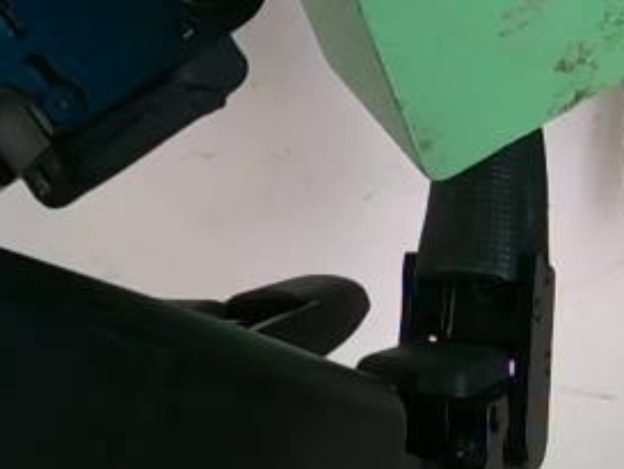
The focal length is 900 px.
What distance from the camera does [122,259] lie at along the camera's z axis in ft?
1.219

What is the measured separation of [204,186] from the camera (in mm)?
367

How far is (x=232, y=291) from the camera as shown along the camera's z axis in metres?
0.407

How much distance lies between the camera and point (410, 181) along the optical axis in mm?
414

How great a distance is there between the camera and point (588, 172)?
46.5cm

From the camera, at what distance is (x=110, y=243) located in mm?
364

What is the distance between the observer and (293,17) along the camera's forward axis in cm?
33.8
